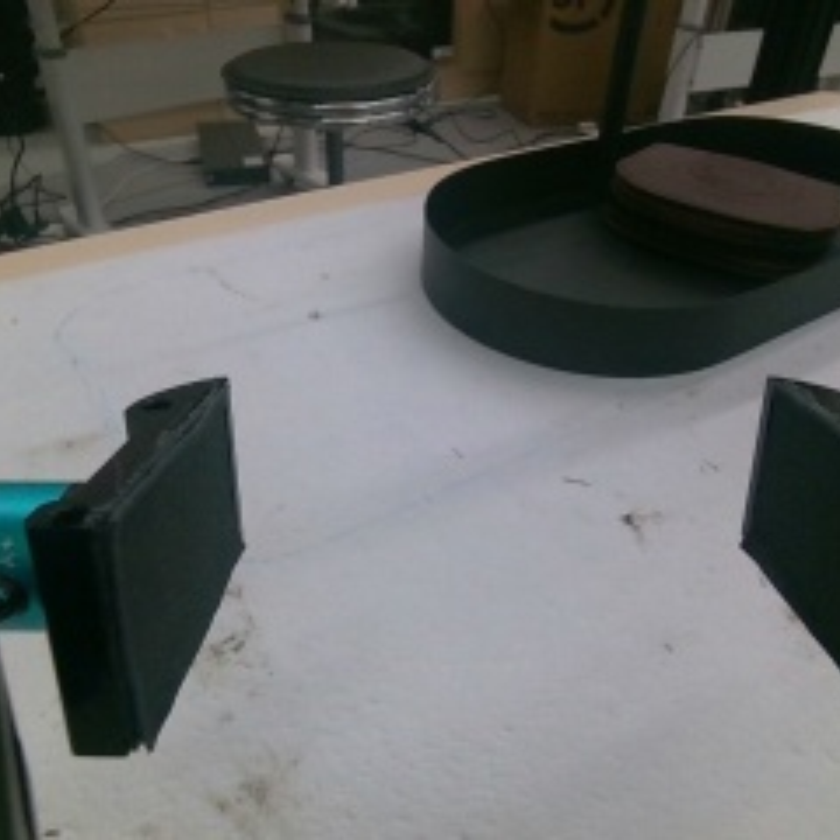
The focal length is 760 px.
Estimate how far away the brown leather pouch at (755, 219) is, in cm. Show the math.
Real size ≈ 10.0 cm
Edges: (615, 182), (832, 239)
Size in pixels = √((832 − 615)² + (239 − 182)²) = 224 px
Distance = focal length × real size / size in pixels = 760 × 10.0 / 224 = 33.9 cm
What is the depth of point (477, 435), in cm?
25.6
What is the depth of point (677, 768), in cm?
16.6
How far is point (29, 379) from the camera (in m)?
0.27
